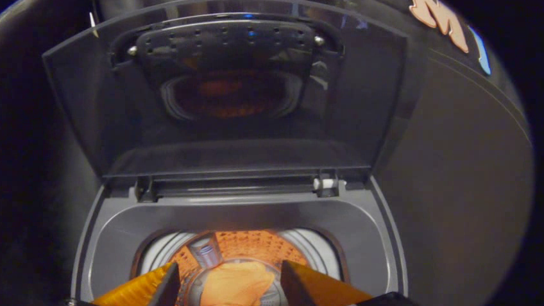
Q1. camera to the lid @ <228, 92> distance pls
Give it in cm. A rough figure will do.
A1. 17 cm

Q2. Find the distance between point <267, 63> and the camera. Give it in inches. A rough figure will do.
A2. 6 in

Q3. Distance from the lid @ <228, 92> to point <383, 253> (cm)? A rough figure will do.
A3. 25 cm

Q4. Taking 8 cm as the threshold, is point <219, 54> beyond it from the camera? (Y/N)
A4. Y

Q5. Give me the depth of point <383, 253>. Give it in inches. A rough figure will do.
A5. 7 in

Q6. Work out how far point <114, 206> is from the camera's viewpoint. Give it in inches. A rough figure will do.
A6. 7 in

